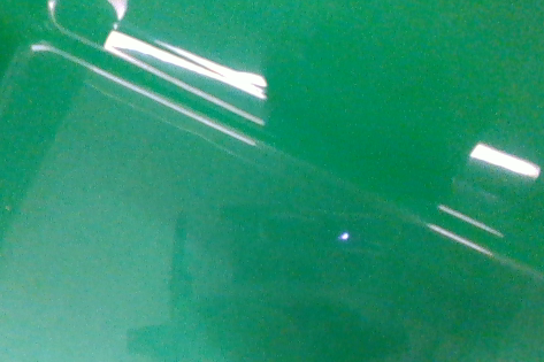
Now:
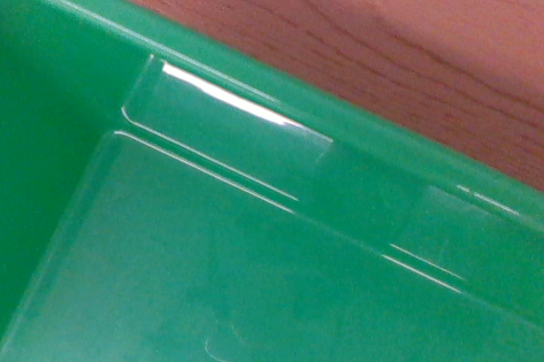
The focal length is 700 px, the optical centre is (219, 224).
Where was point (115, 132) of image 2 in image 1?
[35, 47]
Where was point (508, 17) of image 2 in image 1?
out of view
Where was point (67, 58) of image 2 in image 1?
out of view
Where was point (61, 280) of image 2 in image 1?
out of view
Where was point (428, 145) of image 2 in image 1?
out of view
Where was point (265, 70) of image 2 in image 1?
out of view
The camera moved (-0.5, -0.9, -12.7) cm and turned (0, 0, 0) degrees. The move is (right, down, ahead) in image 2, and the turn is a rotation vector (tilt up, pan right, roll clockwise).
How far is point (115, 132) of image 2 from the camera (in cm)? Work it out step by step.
Same point in image 1: (35, 47)
Lens distortion: small
Corrected for the turn = (35, 47) rotated by (0, 0, 0) degrees = (35, 47)
Parallax in y = 47 - 132 = -85 px
Pixels from centre = 47 - 224 = -177 px
Depth = (focal length * move down - pixels from centre * move ahead) / parallax = (700 * (-0.9) - (-177) * (-12.7)) / (-85) = (-630 - 2247.9) / (-85) = -2877.9 / (-85) = 33.9 cm
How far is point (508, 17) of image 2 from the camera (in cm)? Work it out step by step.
Same point in image 1: out of view, so can't triangulate
Estimated depth ≈ 33.6 cm
